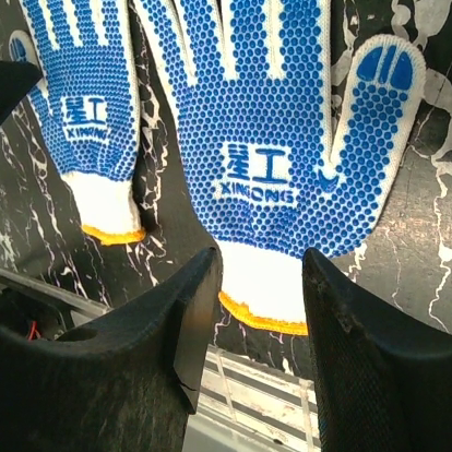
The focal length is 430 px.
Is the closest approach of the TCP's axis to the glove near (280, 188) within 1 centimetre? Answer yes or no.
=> No.
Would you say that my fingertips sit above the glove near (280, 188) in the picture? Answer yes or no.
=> No.
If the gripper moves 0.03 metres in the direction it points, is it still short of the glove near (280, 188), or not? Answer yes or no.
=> Yes.
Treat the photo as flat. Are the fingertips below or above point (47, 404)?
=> Above.
